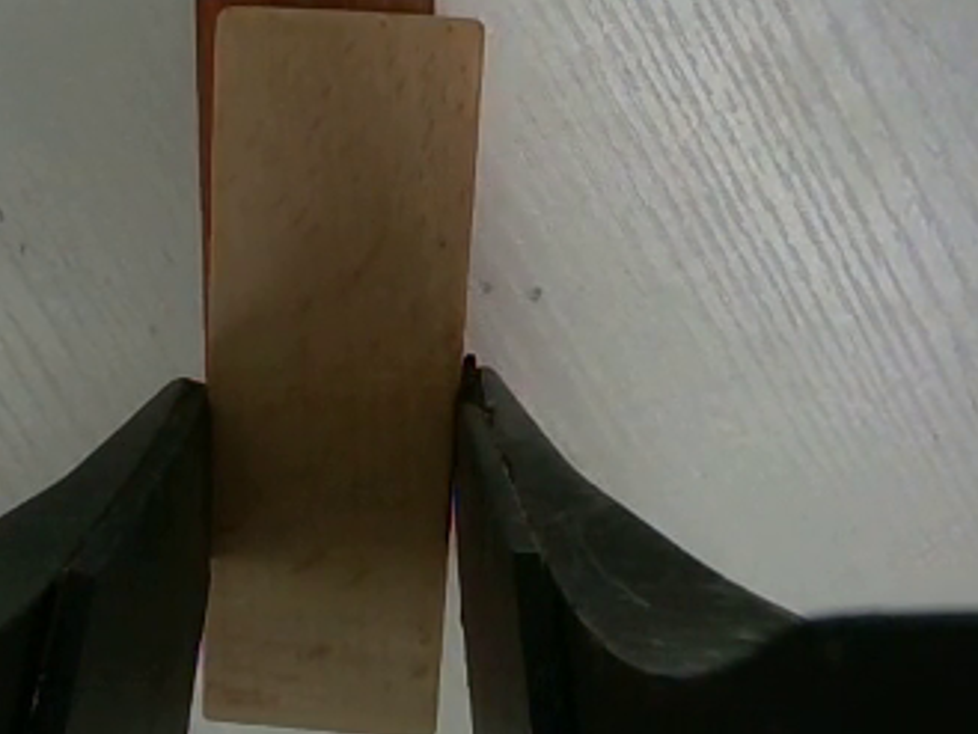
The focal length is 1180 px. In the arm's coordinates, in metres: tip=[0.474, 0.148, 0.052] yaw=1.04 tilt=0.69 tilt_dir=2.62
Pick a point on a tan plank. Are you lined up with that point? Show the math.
Tan plank: pixel (349, 108)
Spot straight below the gripper: (336, 394)
Error right in the image ≈ 0.003 m
Error up in the image ≈ 0.037 m
Image right, in the arm's axes = (cos(yaw), sin(yaw)) = (cos(1.04), sin(1.04)) = (0.506, 0.862)
Image up, in the arm's axes = (-sin(yaw), cos(yaw)) = (-0.862, 0.506)
Move = error right * image right + error up * image up = 0.003 * (0.506, 0.862) + 0.037 * (-0.862, 0.506) = (-0.030, 0.021) m
Goal = tip + move = (0.474, 0.148) + (-0.030, 0.021) = (0.444, 0.169) m
Length of the move = sqrt((-0.030)^2 + 0.021^2) = 0.037 m
Lined up (within 0.02 m)? 0.037 >= 0.02, so no
